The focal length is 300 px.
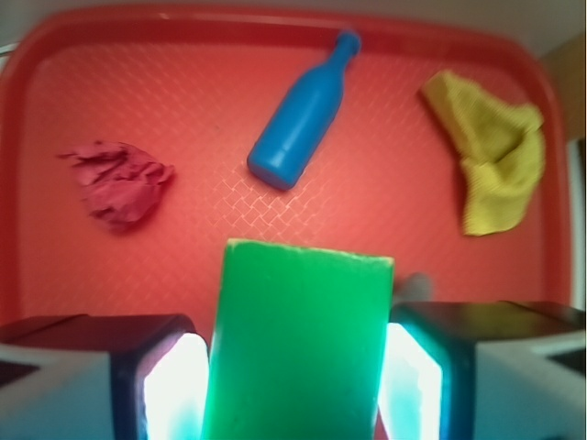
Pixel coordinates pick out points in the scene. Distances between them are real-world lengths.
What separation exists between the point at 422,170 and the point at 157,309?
0.211 meters

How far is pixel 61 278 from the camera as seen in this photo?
0.627 ft

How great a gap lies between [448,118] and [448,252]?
98 mm

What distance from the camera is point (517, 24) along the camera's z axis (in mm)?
207

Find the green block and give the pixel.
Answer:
[296, 346]

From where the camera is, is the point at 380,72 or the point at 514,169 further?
the point at 380,72

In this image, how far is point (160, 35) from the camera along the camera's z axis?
19.9 centimetres

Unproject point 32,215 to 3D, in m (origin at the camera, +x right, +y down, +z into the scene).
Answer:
(-0.164, -0.006, 0.190)

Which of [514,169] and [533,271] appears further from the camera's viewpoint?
[533,271]

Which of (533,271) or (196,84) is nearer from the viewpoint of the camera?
(196,84)

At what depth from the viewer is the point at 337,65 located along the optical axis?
0.189 m

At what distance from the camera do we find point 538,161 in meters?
0.183

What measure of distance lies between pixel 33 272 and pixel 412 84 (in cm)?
30.1

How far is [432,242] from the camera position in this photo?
0.726 feet

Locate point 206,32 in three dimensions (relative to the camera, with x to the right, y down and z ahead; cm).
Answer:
(-4.9, -13.1, 20.0)

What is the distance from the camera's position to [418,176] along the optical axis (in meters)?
0.221

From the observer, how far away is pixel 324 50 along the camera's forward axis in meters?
0.217

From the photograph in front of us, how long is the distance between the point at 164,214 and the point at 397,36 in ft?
0.683
